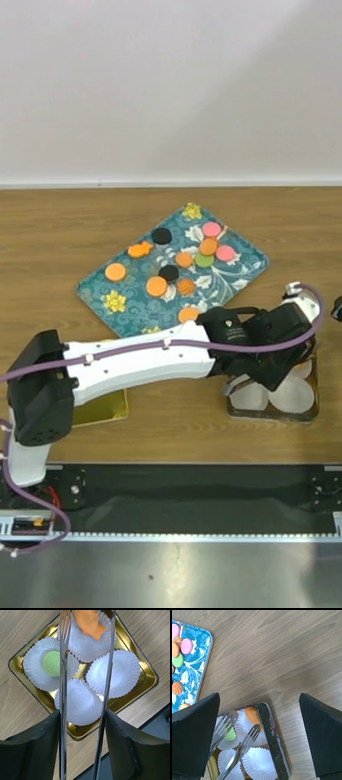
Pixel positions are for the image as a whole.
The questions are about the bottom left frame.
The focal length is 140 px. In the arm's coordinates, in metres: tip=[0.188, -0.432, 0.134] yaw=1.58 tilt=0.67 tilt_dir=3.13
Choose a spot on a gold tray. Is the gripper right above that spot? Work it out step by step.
Gold tray: pixel (143, 677)
Going straight down, the gripper lands at: (82, 694)
Offset right in the image: about 0.110 m
Offset up in the image: about 0.029 m
Image right, in the arm's axes = (cos(yaw), sin(yaw)) = (cos(1.58), sin(1.58)) = (-0.009, 1.000)
Image up, in the arm's axes = (-sin(yaw), cos(yaw)) = (-1.000, -0.009)
Move = offset right * image right + offset up * image up = 0.110 * (-0.009, 1.000) + 0.029 * (-1.000, -0.009) = (-0.030, 0.110) m
Target = tip + move = (0.188, -0.432) + (-0.030, 0.110) = (0.158, -0.322) m
Distance to move = sqrt((-0.030)^2 + 0.110^2) = 0.114 m
Lined up (within 0.02 m)? 0.114 >= 0.02, so no
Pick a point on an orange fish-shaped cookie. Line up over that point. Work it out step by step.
Orange fish-shaped cookie: pixel (90, 622)
Going straight down, the gripper lands at: (82, 694)
Offset right in the image: about 0.014 m
Offset up in the image: about 0.115 m
Image right, in the arm's axes = (cos(yaw), sin(yaw)) = (cos(1.58), sin(1.58)) = (-0.009, 1.000)
Image up, in the arm's axes = (-sin(yaw), cos(yaw)) = (-1.000, -0.009)
Move = offset right * image right + offset up * image up = 0.014 * (-0.009, 1.000) + 0.115 * (-1.000, -0.009) = (-0.115, 0.013) m
Target = tip + move = (0.188, -0.432) + (-0.115, 0.013) = (0.073, -0.419) m
Distance to move = sqrt((-0.115)^2 + 0.013^2) = 0.116 m
Lined up to begin with (within 0.02 m)? 0.116 >= 0.02, so no
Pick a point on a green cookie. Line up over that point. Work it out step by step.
Green cookie: pixel (52, 663)
Going straight down, the gripper lands at: (82, 694)
Offset right in the image: about -0.052 m
Offset up in the image: about 0.054 m
Image right, in the arm's axes = (cos(yaw), sin(yaw)) = (cos(1.58), sin(1.58)) = (-0.009, 1.000)
Image up, in the arm's axes = (-sin(yaw), cos(yaw)) = (-1.000, -0.009)
Move = offset right * image right + offset up * image up = -0.052 * (-0.009, 1.000) + 0.054 * (-1.000, -0.009) = (-0.054, -0.052) m
Target = tip + move = (0.188, -0.432) + (-0.054, -0.052) = (0.134, -0.484) m
Distance to move = sqrt((-0.054)^2 + (-0.052)^2) = 0.075 m
Lined up to begin with (within 0.02 m)? 0.075 >= 0.02, so no
